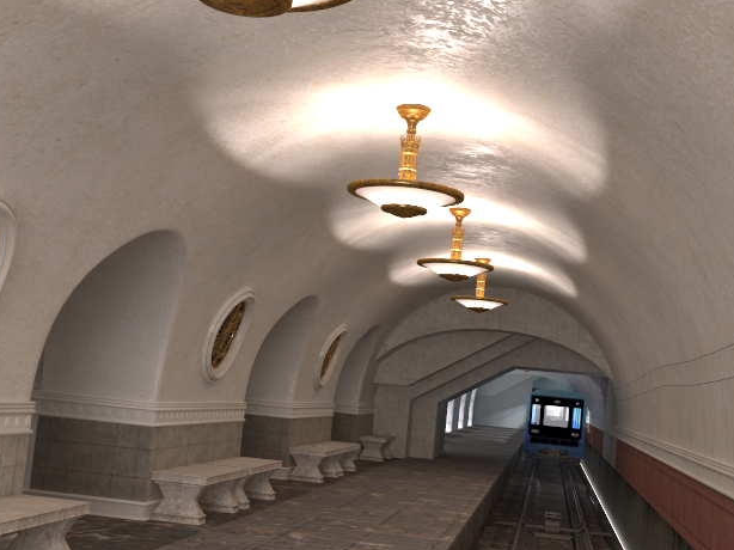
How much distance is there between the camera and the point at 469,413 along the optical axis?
57.4 metres

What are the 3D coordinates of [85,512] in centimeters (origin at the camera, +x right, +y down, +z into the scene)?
(-217, 183, 819)

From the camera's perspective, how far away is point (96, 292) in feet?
36.4

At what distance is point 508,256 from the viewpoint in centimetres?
1778

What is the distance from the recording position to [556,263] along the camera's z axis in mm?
16240

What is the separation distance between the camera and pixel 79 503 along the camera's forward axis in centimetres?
811

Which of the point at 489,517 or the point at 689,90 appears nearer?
the point at 689,90

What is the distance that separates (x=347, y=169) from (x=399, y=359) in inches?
534

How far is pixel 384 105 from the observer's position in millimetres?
9111

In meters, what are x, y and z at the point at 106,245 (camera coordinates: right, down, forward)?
(-2.16, -0.24, 8.85)

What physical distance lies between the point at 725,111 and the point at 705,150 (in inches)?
29.6

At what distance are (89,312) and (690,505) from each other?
6606mm

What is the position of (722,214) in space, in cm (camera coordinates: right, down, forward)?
(222, -38, 657)

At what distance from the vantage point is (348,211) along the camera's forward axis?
1288 centimetres

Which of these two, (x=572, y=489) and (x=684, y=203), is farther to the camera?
(x=572, y=489)

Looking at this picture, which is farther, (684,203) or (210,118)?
(210,118)

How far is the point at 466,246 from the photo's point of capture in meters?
17.2

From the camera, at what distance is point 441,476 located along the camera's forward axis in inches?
804

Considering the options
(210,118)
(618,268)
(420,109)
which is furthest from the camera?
(618,268)

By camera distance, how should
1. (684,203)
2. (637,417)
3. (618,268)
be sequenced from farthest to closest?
(637,417) → (618,268) → (684,203)

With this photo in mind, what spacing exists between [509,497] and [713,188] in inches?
900

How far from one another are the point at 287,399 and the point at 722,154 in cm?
1199

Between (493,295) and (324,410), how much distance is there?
5570 mm
